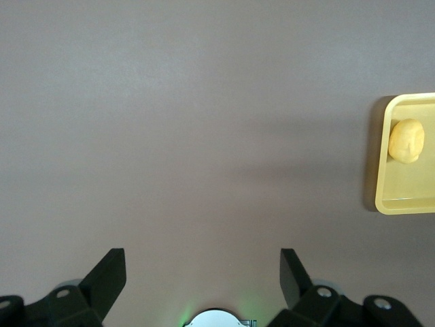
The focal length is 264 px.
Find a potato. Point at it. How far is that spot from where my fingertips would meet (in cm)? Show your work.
Where the fingertips would meet: pixel (203, 266), depth ≈ 16.4 cm
Potato: pixel (405, 141), depth ≈ 51.1 cm
Ahead = object depth − fingertip depth = 51.1 − 16.4 = 34.7 cm
Right of the fingertips ≈ 37.5 cm
Down from the fingertips ≈ -11.1 cm
Straight-line distance = √(ahead² + right² + down²) = √(34.7² + 37.5² + (-11.1)²) = 52.3 cm
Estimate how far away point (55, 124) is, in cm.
56.1
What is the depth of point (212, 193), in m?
0.597
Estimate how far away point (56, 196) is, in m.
0.604
